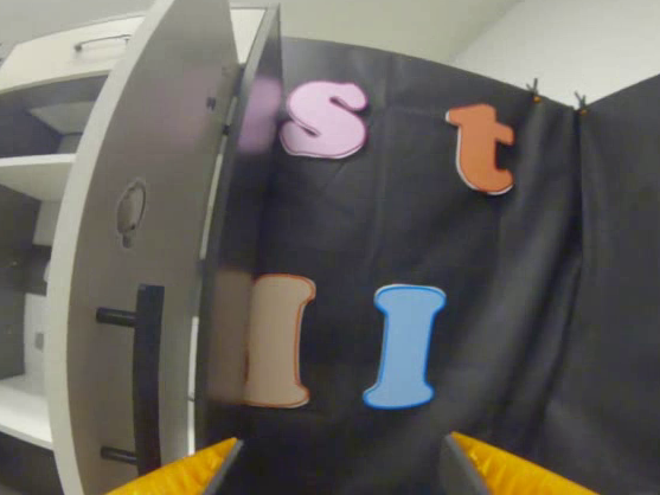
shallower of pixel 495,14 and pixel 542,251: pixel 542,251
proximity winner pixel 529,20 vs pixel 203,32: pixel 203,32
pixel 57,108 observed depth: 22 inches
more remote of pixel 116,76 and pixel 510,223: pixel 510,223
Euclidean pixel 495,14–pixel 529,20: 14 inches
